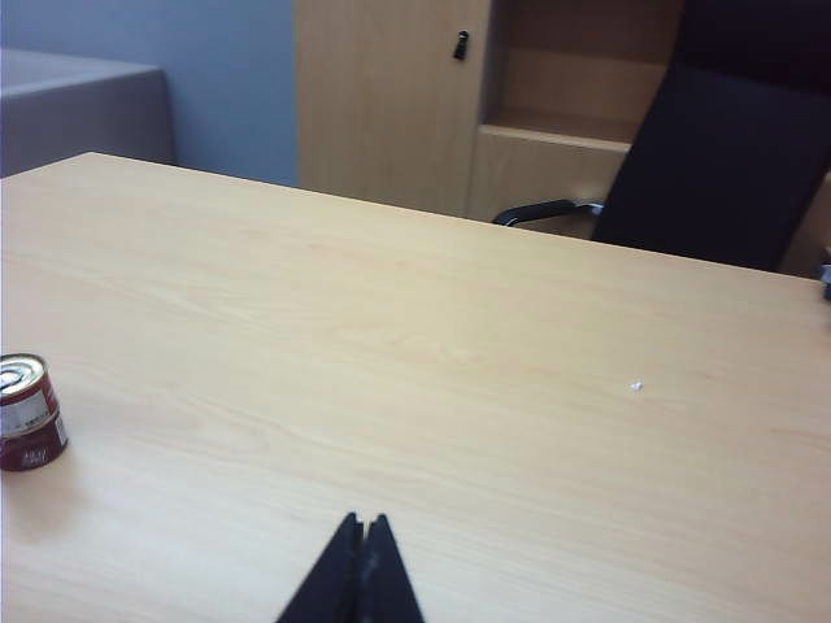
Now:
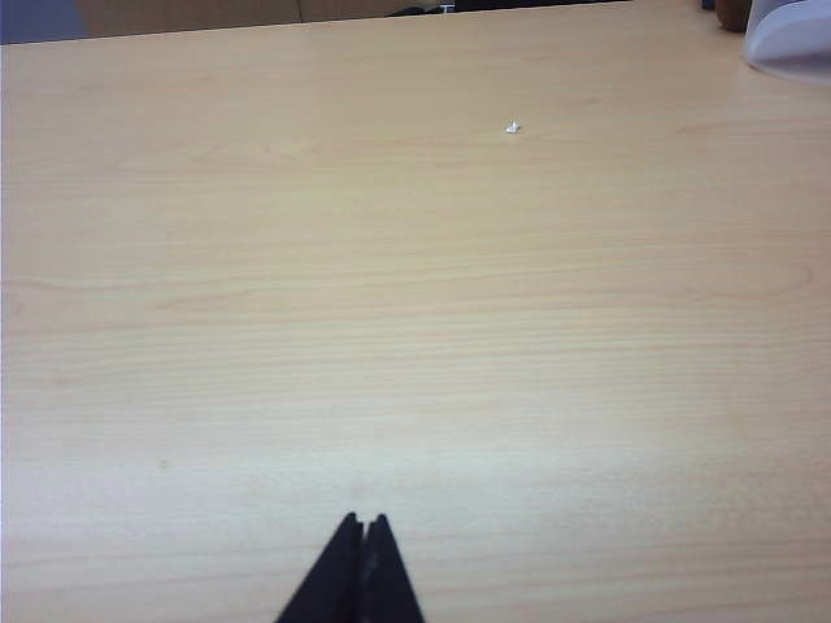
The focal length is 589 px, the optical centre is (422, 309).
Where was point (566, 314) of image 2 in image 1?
[649, 580]
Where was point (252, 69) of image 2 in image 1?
[436, 263]
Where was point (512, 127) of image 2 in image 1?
[635, 385]
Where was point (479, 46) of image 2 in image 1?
[619, 288]
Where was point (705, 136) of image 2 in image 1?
[794, 443]
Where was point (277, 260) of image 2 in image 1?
[441, 459]
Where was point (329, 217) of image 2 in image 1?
[481, 430]
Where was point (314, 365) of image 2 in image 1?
[460, 562]
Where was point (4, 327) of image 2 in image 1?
[255, 458]
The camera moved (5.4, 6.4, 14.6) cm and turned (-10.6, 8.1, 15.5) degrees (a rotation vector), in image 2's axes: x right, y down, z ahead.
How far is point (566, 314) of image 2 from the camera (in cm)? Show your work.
Match in image 1: (649, 580)
Lens distortion: small
With the camera's turn undone = (649, 580) rotated by (10.6, -8.1, -15.5) degrees = (592, 397)
Shift in y = 397 - 314 = 83 px
Pixels from centre = 397 - 309 = 88 px
Depth = (focal length · move down - pixels from centre · move ahead) / shift = (589 · 6.4 - 88 · 14.6) / 83 = (3769.6 - 1284.8) / 83 = 2484.8 / 83 = 29.9 cm
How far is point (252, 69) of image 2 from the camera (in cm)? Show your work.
Match in image 1: (436, 263)
Lens distortion: small
With the camera's turn undone = (436, 263) rotated by (10.6, -8.1, -15.5) degrees = (324, 160)
Shift in y = 160 - 69 = 91 px
Pixels from centre = 160 - 309 = -149 px
Depth = (focal length · move down - pixels from centre · move ahead) / shift = (589 · 6.4 - (-149) · 14.6) / 91 = (3769.6 - (-2175.4)) / 91 = 5945 / 91 = 65.3 cm
